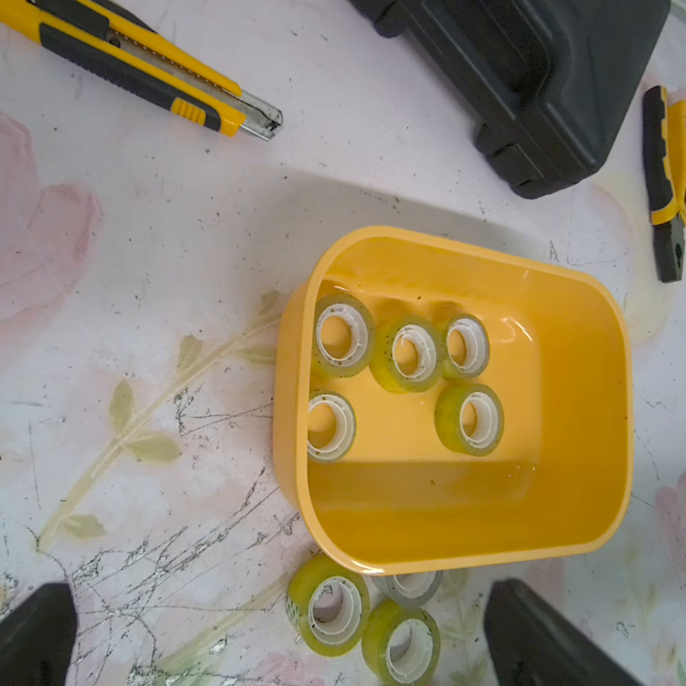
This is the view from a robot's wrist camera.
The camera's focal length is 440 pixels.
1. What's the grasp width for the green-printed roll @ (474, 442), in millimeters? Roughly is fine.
49
